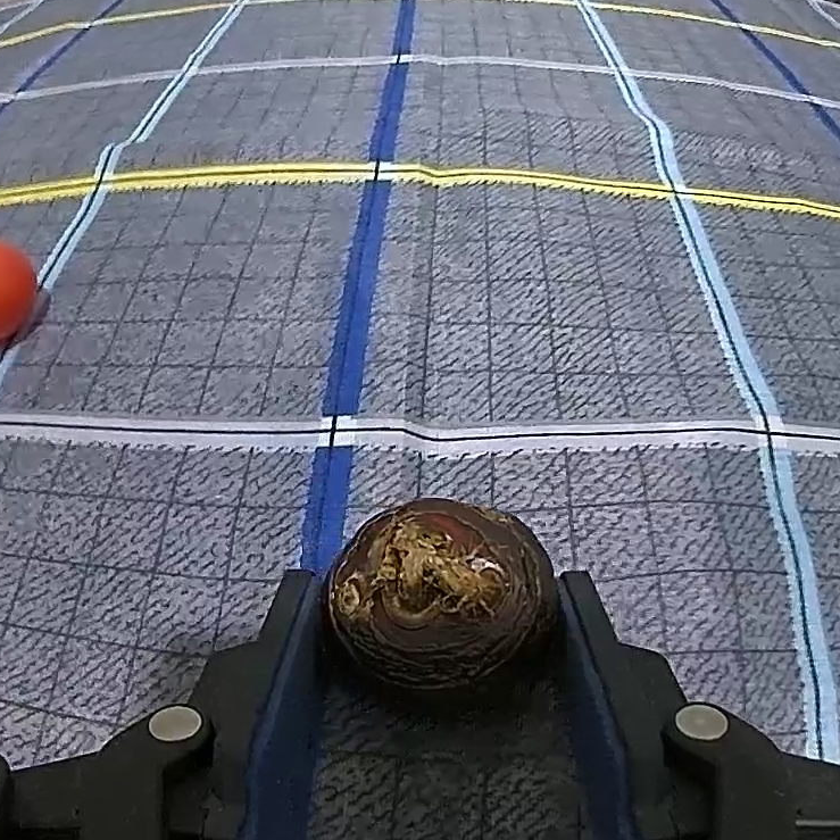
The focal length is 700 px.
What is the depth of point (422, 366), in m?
0.17
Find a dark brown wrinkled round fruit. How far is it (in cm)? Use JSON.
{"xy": [442, 591], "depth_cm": 10.1}
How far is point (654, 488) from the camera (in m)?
0.15
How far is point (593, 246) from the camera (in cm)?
20.2
